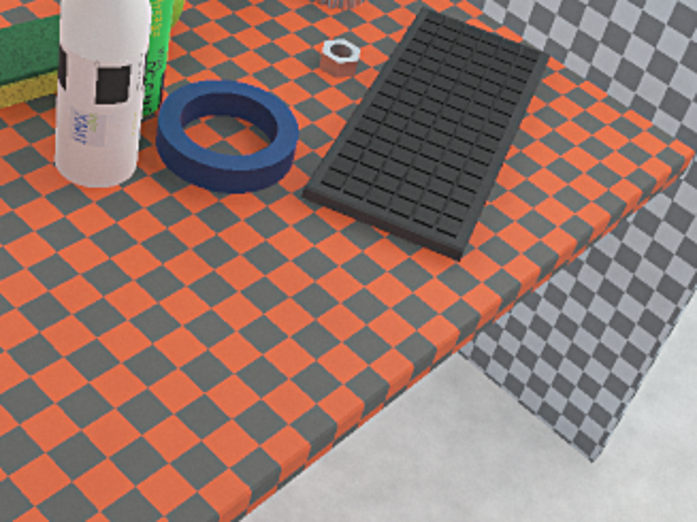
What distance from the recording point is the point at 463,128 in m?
0.956

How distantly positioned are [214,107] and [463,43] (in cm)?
25.7

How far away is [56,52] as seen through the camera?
0.902 meters

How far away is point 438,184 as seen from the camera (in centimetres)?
90.0

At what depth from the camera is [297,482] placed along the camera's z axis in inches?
61.50

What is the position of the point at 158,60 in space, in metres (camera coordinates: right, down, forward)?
(-0.145, -0.153, 0.875)

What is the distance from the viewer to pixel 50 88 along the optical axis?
90.2 cm

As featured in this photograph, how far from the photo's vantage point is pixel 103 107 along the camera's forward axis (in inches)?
31.26

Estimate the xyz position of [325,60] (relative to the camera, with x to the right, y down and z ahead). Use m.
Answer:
(-0.020, -0.174, 0.995)

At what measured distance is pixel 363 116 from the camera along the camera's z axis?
0.943 m

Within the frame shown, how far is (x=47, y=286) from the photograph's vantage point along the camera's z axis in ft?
2.537

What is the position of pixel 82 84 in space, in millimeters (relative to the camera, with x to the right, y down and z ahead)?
(-181, -120, 781)

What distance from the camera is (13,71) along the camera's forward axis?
876 millimetres
